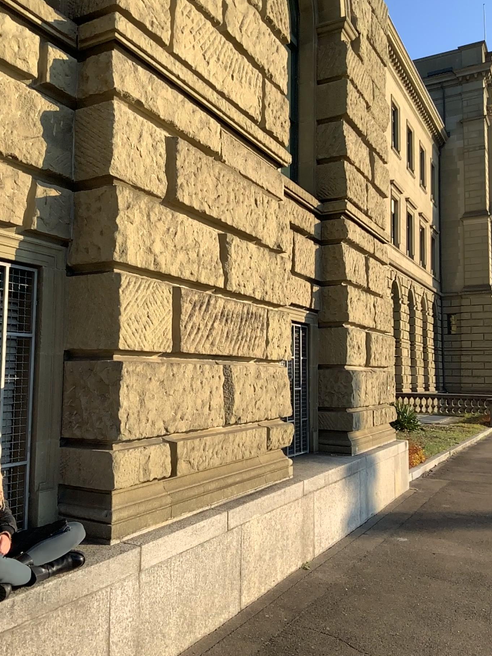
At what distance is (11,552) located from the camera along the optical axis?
2.55 m

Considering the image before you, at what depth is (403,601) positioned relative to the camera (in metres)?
4.20

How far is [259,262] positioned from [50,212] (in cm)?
210

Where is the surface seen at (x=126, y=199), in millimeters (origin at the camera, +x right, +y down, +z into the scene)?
(-699, -751, 3364)

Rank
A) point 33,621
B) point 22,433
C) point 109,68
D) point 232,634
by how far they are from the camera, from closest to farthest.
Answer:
point 33,621
point 22,433
point 109,68
point 232,634

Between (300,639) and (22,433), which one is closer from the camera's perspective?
(22,433)

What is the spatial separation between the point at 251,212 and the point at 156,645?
3.26 meters

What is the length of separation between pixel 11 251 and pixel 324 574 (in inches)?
138

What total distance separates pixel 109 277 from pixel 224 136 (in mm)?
1782

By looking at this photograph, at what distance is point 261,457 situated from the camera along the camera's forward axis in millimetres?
4721

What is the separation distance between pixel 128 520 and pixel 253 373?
172 cm

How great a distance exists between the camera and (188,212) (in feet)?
13.0

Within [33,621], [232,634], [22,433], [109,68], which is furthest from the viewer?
[232,634]

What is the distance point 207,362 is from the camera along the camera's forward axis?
405cm

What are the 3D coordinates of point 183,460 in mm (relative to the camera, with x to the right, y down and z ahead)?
(-409, 863, 3764)

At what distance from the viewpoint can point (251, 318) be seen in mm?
4715

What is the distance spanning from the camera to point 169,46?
3.84m

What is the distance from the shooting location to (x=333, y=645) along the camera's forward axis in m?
3.55

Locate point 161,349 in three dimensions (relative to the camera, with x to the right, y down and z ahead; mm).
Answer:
(-524, 129, 3572)

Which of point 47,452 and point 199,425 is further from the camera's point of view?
point 199,425

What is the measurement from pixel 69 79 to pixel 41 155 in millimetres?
586

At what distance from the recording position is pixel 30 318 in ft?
10.7
